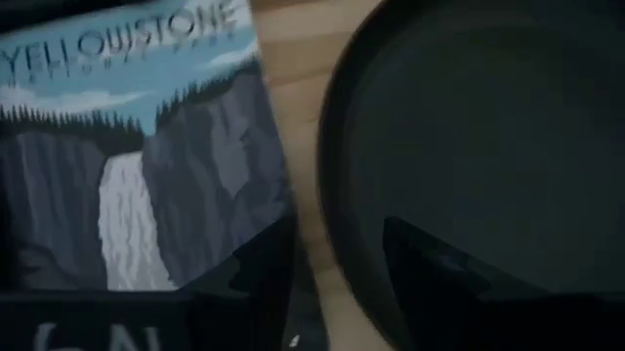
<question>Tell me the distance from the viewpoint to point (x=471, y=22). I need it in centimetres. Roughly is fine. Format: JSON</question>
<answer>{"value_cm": 19}</answer>
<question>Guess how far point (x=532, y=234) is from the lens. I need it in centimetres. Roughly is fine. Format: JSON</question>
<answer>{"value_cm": 18}</answer>
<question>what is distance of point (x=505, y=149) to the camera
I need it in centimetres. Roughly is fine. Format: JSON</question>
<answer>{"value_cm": 19}</answer>
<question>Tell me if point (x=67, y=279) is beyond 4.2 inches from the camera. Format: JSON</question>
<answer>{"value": true}</answer>
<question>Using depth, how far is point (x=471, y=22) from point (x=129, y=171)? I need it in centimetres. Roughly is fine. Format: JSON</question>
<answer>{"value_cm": 22}</answer>
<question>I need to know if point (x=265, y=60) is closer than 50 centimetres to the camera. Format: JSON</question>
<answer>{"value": true}</answer>
